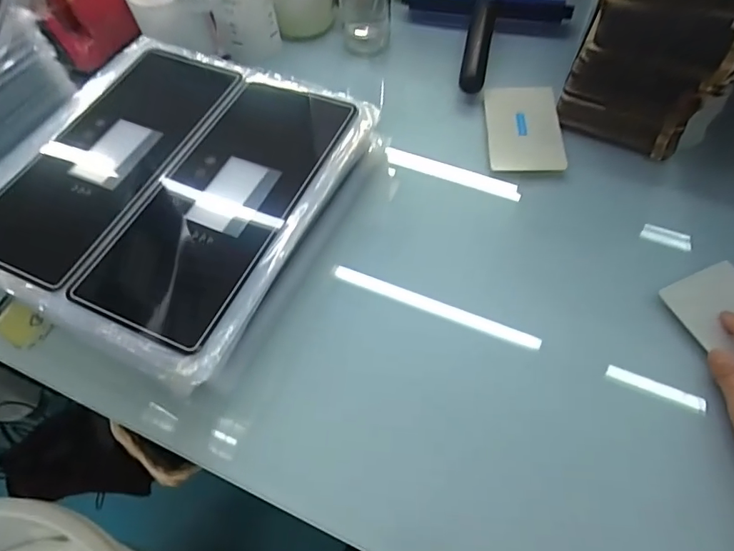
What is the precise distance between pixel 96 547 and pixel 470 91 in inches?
27.61

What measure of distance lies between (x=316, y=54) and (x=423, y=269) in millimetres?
507

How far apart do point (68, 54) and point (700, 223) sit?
857 mm

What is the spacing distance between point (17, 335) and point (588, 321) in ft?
2.674

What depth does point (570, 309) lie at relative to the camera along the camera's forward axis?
86.8 cm

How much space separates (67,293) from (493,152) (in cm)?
43.4

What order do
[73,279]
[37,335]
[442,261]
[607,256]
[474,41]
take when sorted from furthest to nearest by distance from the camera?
[442,261], [607,256], [474,41], [37,335], [73,279]

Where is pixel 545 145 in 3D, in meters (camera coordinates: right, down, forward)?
(0.196, -0.142, 0.524)

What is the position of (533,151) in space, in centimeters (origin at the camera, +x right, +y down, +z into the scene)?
(18.3, -13.5, 52.5)

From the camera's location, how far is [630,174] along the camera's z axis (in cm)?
74.4

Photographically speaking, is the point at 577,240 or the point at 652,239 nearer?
the point at 652,239

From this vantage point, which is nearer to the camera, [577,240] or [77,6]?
[77,6]

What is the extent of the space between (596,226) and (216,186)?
2.198ft

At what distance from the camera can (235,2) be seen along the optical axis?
578mm

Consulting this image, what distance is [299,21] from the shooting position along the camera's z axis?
0.625 m

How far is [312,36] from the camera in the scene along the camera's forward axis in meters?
0.649

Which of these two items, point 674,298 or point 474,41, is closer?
point 674,298

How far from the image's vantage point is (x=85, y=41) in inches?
24.34

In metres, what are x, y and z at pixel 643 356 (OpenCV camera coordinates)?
(0.431, 0.127, 0.742)

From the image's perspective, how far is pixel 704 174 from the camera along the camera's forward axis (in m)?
0.625

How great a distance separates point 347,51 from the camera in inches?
25.42

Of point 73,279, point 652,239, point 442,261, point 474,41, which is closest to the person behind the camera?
point 73,279

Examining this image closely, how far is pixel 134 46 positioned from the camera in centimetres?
53.3
